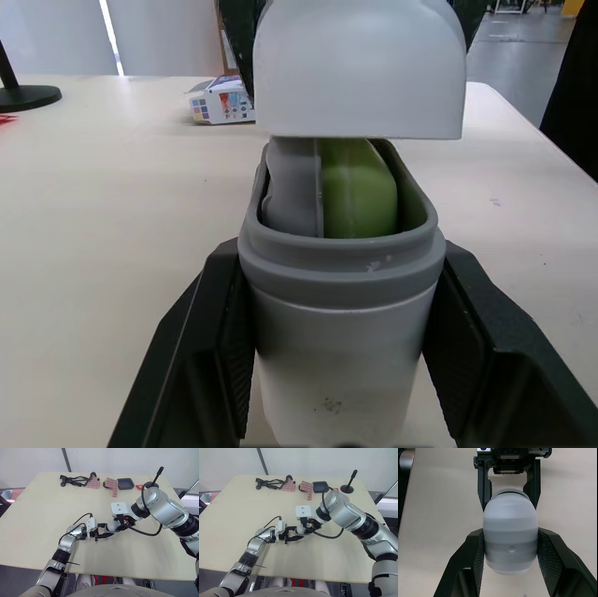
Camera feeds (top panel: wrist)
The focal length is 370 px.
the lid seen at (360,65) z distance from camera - 6.1 centimeters
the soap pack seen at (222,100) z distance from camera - 35.9 centimeters
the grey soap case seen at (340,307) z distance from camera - 6.4 centimeters
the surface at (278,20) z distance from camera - 6.4 centimeters
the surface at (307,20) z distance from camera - 6.2 centimeters
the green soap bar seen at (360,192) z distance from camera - 6.8 centimeters
